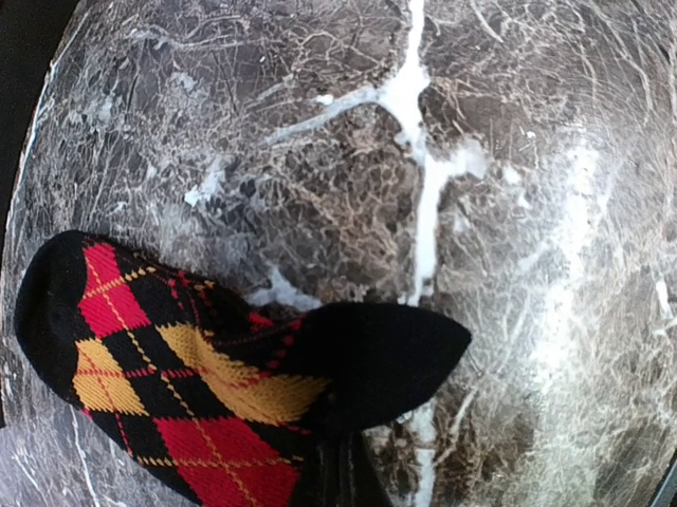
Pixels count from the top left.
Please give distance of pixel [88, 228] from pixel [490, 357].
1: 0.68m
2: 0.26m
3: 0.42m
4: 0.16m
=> 4
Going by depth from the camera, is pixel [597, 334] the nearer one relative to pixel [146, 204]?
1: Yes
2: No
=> 1
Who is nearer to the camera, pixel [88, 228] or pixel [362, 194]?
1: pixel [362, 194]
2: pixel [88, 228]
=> 1
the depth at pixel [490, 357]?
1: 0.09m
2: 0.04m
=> 1
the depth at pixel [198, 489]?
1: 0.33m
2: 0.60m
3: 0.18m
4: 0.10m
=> 4
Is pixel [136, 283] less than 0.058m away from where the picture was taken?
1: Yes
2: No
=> 2
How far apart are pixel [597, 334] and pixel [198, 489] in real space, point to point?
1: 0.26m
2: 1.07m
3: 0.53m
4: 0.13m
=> 4
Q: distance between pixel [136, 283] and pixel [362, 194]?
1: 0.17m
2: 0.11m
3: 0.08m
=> 3
